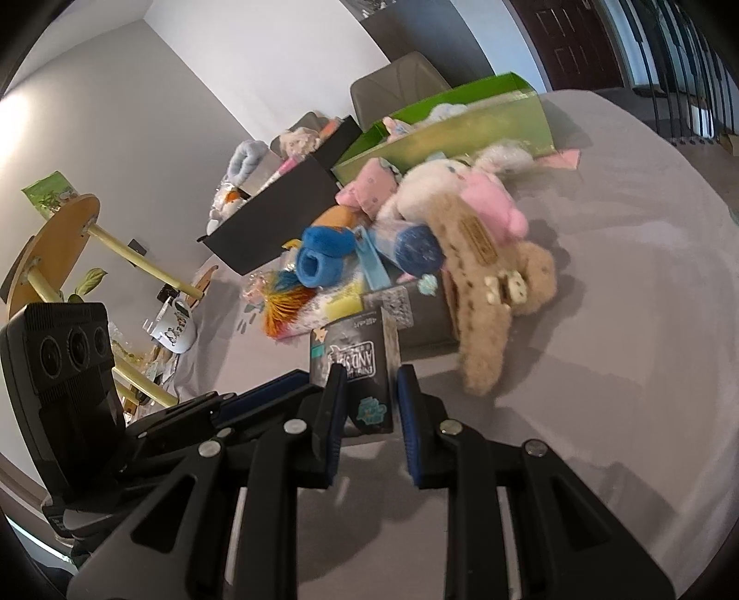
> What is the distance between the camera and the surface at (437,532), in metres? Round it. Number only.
0.11
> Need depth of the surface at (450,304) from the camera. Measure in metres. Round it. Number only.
0.17
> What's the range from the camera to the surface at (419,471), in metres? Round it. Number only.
0.06
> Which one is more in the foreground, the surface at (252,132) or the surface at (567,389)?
surface at (567,389)
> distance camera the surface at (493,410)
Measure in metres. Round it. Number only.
0.14
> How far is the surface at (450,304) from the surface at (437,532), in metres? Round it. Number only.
0.13
